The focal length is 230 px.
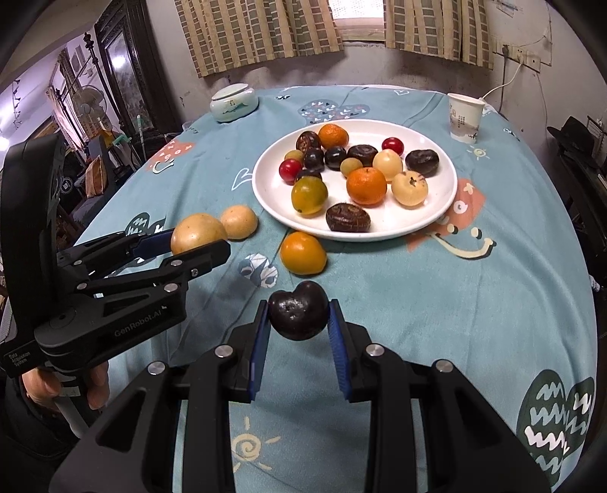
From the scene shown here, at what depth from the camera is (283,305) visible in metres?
0.107

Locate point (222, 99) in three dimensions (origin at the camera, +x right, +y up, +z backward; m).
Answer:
(-0.206, 0.393, -0.502)

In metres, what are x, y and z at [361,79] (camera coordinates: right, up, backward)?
(0.296, 0.817, -0.886)

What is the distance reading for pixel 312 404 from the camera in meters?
0.146

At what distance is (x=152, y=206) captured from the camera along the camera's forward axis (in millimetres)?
354

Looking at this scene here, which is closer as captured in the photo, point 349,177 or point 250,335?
point 250,335

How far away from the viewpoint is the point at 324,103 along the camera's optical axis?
1.615ft

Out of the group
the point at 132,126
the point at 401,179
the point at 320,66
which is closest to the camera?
the point at 401,179

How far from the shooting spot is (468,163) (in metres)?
0.267

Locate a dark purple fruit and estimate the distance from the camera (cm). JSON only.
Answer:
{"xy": [299, 311], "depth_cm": 10.5}

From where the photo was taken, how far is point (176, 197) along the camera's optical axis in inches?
13.62

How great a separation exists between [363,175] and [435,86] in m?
1.018

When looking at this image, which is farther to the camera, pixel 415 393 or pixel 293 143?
pixel 293 143

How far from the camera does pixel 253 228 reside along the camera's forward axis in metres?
0.260

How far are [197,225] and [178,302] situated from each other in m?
0.075

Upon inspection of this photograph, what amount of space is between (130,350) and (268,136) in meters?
0.423

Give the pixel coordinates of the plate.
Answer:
(404,221)

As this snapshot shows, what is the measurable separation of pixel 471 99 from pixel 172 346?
1.865 feet

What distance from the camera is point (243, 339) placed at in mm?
85
